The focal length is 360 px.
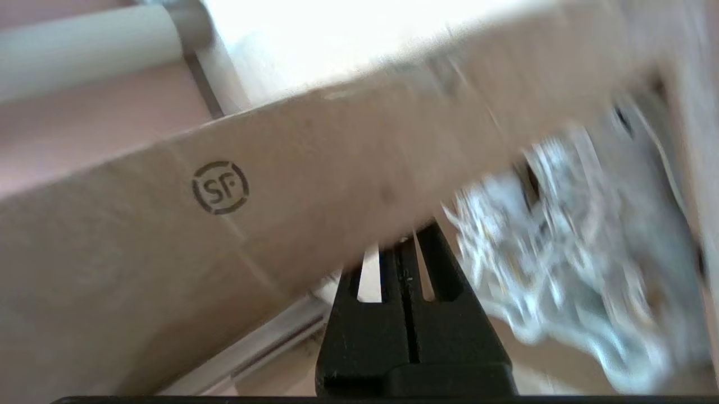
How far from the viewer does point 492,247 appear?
1.173ft

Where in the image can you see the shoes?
(561,252)

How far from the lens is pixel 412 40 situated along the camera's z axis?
462 mm

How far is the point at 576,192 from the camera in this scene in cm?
28.2

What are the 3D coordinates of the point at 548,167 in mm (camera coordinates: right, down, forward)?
(155, -29, 298)

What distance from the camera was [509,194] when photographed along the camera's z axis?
334mm

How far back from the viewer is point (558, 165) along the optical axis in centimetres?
29.2

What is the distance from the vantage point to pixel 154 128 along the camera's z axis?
128.0cm

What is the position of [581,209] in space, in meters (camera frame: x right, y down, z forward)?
(0.171, 0.005, 0.279)

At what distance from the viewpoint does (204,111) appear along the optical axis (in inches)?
53.16

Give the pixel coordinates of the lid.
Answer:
[224,224]

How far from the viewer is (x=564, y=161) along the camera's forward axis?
0.285m
